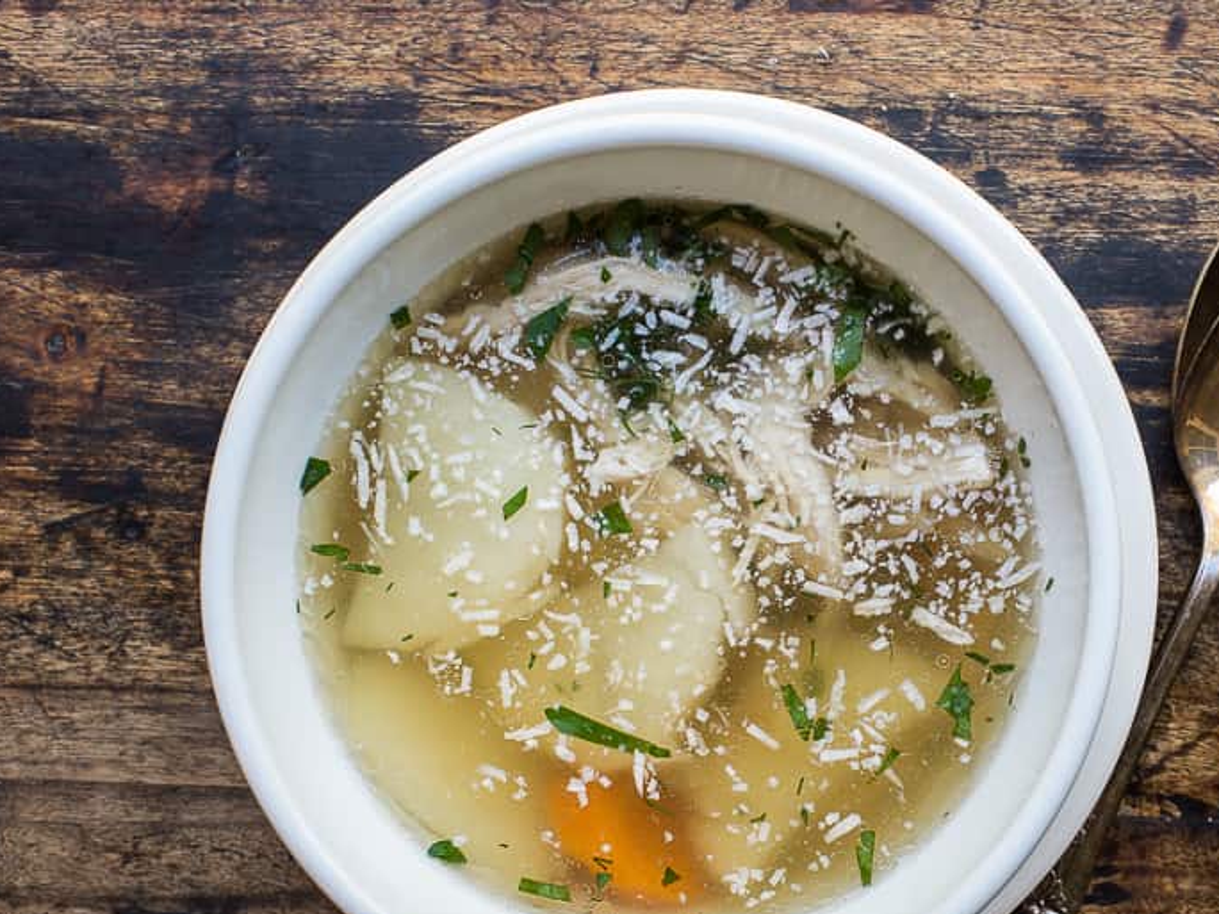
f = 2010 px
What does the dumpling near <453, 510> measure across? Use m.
I'd say 0.047 metres.
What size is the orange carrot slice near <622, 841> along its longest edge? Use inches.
It measures roughly 1.1 inches.
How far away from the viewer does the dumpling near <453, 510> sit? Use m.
Close to 0.348 metres.
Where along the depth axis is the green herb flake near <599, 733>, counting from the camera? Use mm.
350 millimetres from the camera.
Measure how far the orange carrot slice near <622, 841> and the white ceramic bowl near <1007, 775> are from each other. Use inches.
Close to 2.7 inches.
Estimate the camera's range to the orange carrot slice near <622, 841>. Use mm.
Somewhere near 353 millimetres.
